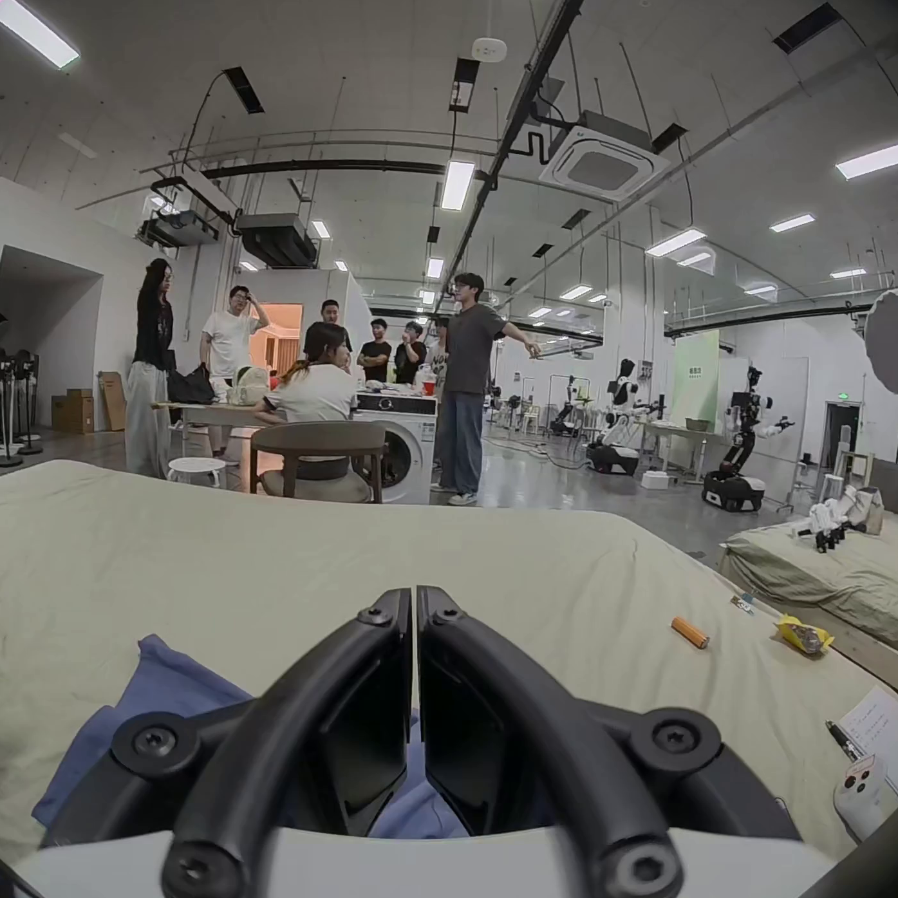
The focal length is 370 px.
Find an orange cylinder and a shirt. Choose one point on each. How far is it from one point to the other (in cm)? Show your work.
Orange cylinder: pixel (680, 626), depth ≈ 43.0 cm
Shirt: pixel (474, 330), depth ≈ 277.3 cm
Gap across the image ≈ 110.5 cm
Depth gap = 277.3 - 43.0 = 234.3 cm
Straight-line distance = √(gap across the image² + depth gap²) = √(110.5² + 234.3²) = 259.0 cm
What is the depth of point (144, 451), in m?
2.111
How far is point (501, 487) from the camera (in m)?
3.545
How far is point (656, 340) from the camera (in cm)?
621.2
